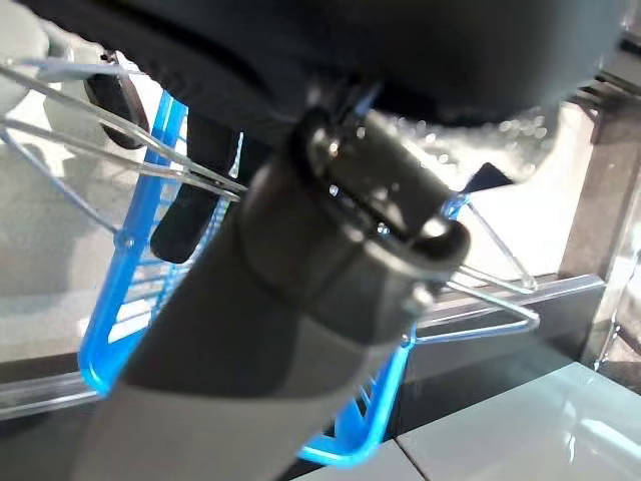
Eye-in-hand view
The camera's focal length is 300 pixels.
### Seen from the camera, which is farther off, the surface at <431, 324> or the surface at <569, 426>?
the surface at <569, 426>

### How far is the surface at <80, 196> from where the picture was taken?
46.2 cm

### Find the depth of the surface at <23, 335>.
48.1 cm

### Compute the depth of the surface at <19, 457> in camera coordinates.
40.1 cm

